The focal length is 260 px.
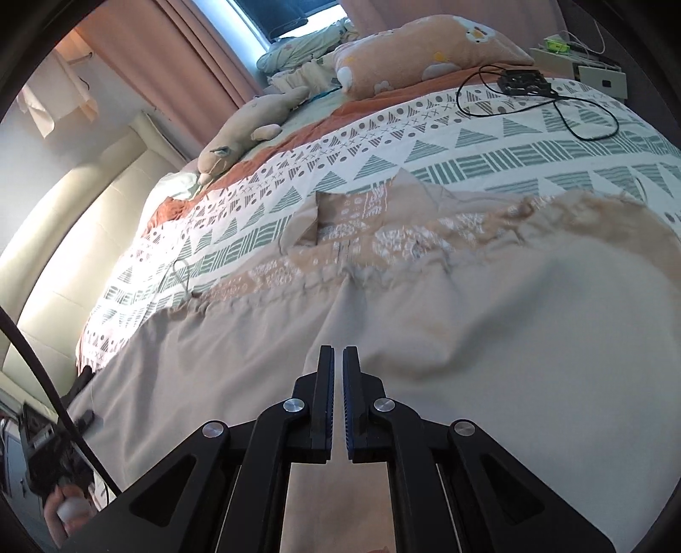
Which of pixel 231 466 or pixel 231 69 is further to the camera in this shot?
pixel 231 69

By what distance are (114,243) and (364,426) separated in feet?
4.40

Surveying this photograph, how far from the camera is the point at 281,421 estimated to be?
68 mm

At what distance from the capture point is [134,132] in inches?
40.44

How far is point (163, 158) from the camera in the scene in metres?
1.20

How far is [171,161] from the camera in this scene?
1229 mm

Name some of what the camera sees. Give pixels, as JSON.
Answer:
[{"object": "big soft beige cotton garment", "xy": [264, 383]}]

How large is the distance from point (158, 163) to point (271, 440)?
1.69 metres

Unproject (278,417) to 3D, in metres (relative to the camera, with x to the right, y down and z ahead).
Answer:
(-0.017, 0.038, 0.070)

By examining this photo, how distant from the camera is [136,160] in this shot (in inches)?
41.32

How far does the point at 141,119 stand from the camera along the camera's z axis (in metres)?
1.02

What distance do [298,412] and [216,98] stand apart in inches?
58.98

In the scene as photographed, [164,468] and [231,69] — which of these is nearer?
[164,468]

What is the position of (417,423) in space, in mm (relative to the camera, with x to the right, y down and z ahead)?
(22, 38, 66)

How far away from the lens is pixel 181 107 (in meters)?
1.04

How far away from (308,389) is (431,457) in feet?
0.17

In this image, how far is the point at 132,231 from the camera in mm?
999
